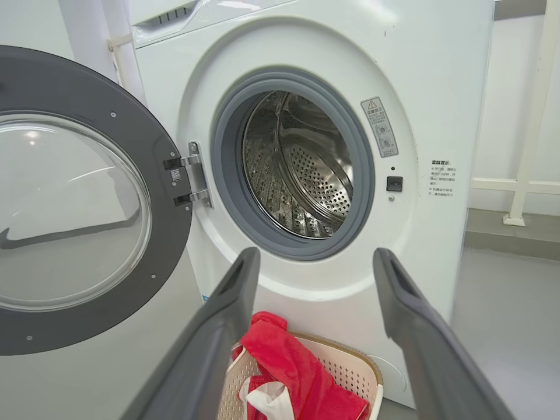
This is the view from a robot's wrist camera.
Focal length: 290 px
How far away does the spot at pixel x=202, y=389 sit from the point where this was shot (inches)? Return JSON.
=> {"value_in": 2.3}
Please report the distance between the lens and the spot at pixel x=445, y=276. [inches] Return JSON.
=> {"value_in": 15.3}
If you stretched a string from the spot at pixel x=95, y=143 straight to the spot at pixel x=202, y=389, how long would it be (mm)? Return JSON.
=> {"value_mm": 525}
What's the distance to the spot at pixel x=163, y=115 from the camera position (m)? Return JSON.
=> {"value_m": 0.613}
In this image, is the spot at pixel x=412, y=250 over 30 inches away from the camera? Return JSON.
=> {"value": false}
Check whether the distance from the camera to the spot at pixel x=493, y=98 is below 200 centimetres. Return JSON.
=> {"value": true}
